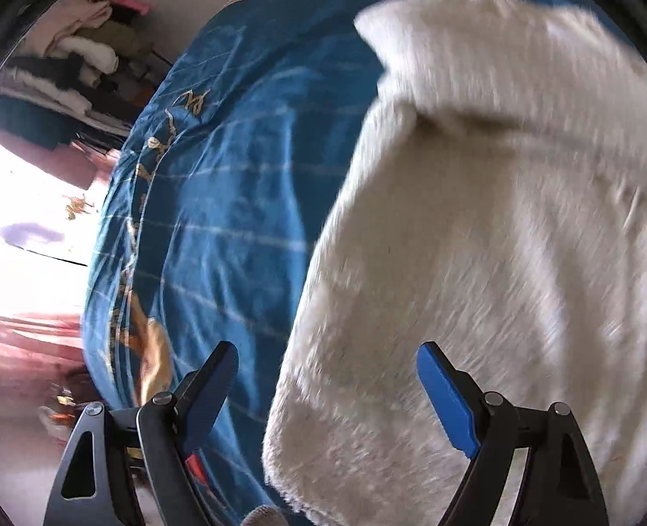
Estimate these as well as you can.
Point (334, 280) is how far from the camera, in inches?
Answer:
6 inches
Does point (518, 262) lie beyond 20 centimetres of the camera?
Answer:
No
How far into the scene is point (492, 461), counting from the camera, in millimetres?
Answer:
41 millimetres
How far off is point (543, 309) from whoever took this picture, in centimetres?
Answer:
11 centimetres
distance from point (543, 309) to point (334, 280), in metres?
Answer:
0.13 metres
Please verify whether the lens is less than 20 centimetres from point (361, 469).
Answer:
Yes
